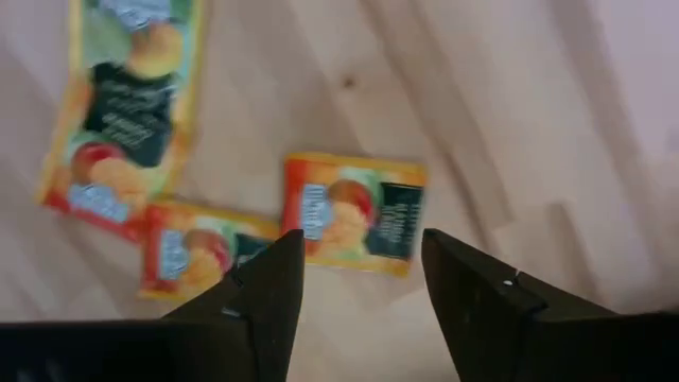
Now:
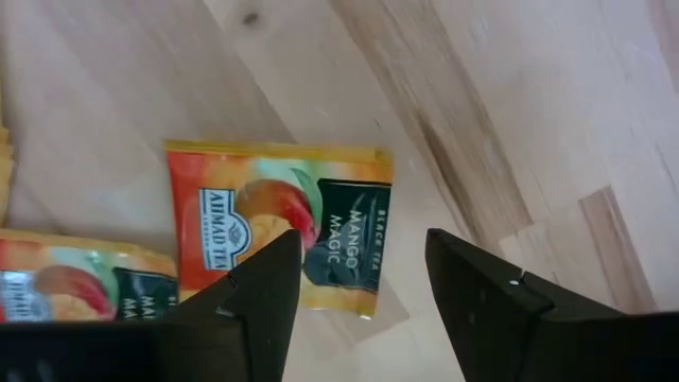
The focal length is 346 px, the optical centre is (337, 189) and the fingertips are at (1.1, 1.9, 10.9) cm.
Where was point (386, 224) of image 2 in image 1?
[418, 213]
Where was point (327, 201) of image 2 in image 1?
[383, 196]
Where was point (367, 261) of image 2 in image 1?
[405, 237]
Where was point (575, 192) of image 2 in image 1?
[543, 202]
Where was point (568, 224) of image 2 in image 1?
[538, 224]
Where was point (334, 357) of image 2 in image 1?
[375, 310]
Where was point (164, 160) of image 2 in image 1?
[283, 165]
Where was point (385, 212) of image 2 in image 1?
[418, 205]
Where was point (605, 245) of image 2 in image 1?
[563, 242]
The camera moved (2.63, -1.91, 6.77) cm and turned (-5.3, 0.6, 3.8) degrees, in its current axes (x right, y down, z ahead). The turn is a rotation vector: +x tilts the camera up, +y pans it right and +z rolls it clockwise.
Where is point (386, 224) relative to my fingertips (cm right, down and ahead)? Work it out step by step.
Match in image 1: (418, 213)
Lens distortion: small
Without the rotation = (418, 213) rotated by (5.3, -0.6, -3.8) degrees = (414, 176)
Parallax in y = 176 - 224 = -48 px
Pixels from centre = 176 - 189 = -13 px
Depth = (focal length × move down - pixels from centre × move ahead) / parallax = (346 × (-1.91) - (-13) × 6.77) / (-48) = (-660.86 - (-88.01)) / (-48) = -572.85 / (-48) = 11.9 cm
Right of the camera = (x - centre x) × depth / focal length = (386 - 337) × 11.9 / 346 = 1.7 cm
Down from the camera = (y - centre y) × depth / focal length = (224 - 189) × 11.9 / 346 = 1.2 cm
From the fingertips = (right, down, depth) - fingertips = (1.7, 1.2, 11.9) - (1.1, 1.9, 10.9) = (0.6, -0.7, 1.0) cm
Would closing now pinch that exact spot? maybe
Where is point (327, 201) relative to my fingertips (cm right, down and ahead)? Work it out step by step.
Match in image 1: (383, 196)
Lens distortion: small
Without the rotation = (383, 196) rotated by (5.3, -0.6, -3.8) degrees = (379, 161)
Parallax in x = 379 - 327 = 52 px
Pixels from centre = 379 - 337 = 42 px
Depth = (focal length × move right - pixels from centre × move ahead) / parallax = (346 × 2.63 - 42 × 6.77) / 52 = (909.98 - 284.34) / 52 = 625.64 / 52 = 12.0 cm
Right of the camera = (x - centre x) × depth / focal length = (327 - 337) × 12.0 / 346 = -0.3 cm
Down from the camera = (y - centre y) × depth / focal length = (201 - 189) × 12.0 / 346 = 0.4 cm
From the fingertips = (right, down, depth) - fingertips = (-0.3, 0.4, 12.0) - (1.1, 1.9, 10.9) = (-1.4, -1.5, 1.1) cm
Would closing now pinch that exact spot? no
